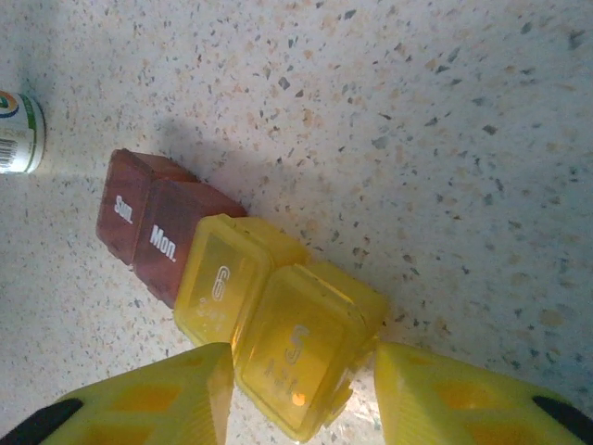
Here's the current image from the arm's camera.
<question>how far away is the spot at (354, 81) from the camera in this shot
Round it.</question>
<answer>About 11 centimetres.</answer>
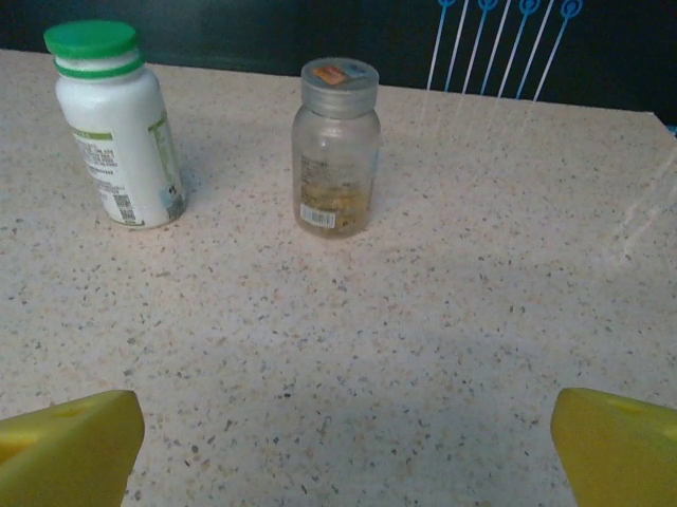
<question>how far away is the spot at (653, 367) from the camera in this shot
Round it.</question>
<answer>About 21 centimetres.</answer>
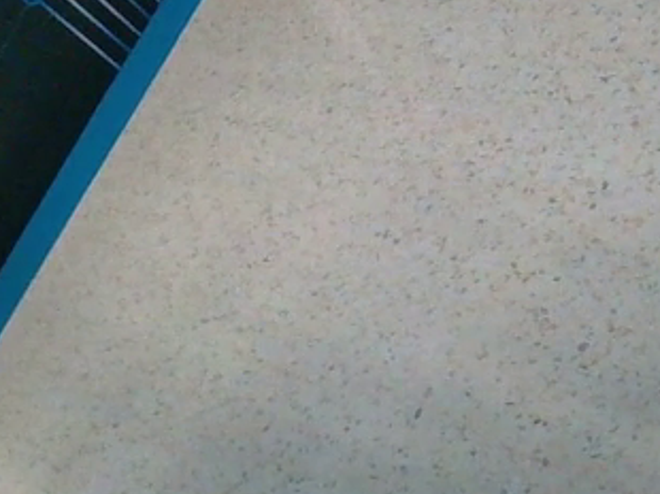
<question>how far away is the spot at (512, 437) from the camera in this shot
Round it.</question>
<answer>About 36 centimetres.</answer>
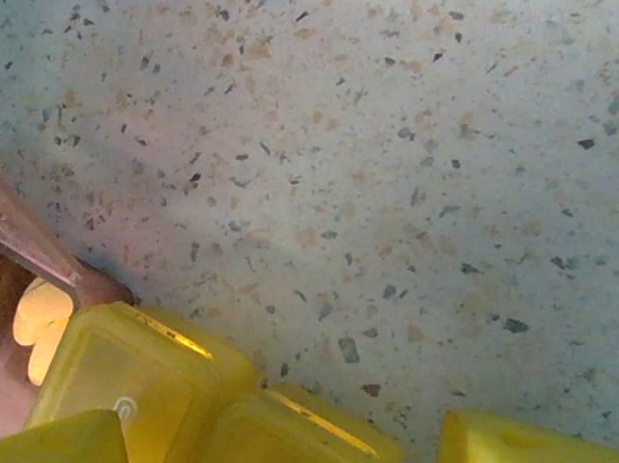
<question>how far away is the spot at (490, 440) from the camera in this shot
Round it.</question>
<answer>About 8 centimetres.</answer>
